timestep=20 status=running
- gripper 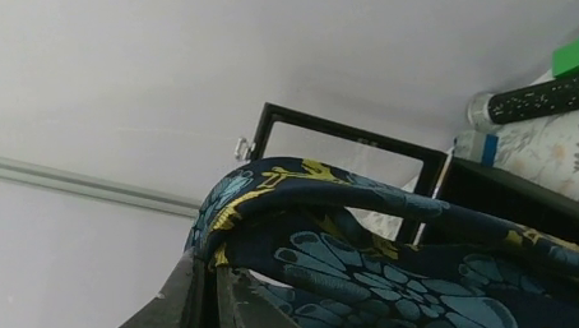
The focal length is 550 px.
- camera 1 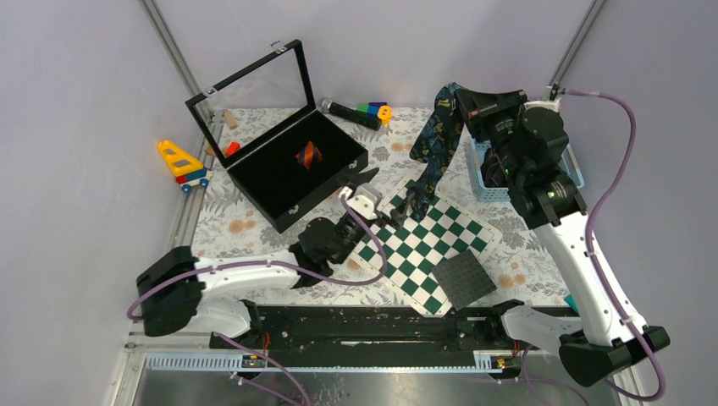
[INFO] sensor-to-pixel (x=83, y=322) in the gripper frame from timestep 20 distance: 32.9 inches
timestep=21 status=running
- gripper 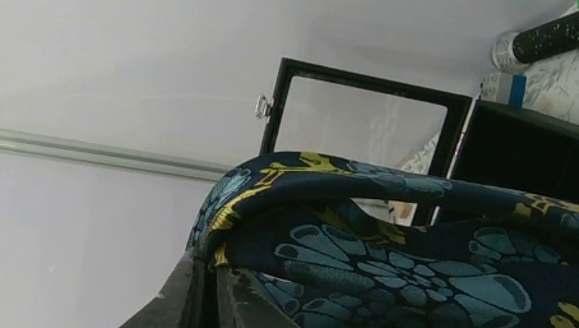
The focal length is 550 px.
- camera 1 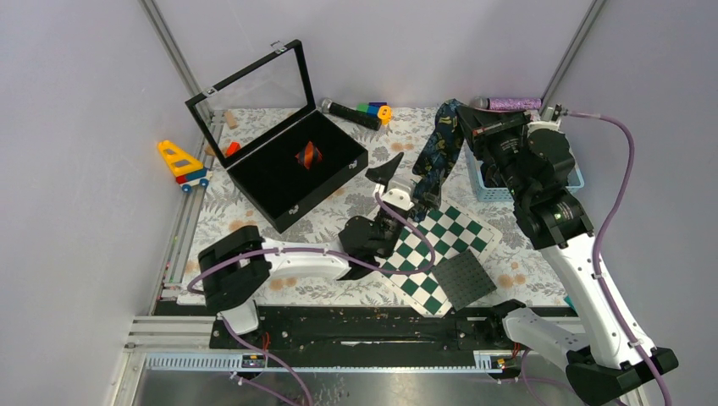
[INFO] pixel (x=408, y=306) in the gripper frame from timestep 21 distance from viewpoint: 6.1 inches
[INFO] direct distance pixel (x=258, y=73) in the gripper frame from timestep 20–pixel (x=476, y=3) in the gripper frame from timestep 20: 10.4 inches
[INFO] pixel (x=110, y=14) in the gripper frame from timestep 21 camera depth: 27.5 inches
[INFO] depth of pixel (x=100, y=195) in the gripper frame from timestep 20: 36.5 inches
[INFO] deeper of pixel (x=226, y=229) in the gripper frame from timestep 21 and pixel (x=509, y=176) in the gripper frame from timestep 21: Pixel (x=509, y=176) in the gripper frame from timestep 21
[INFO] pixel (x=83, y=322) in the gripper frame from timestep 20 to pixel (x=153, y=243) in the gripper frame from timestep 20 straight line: 7.2 inches
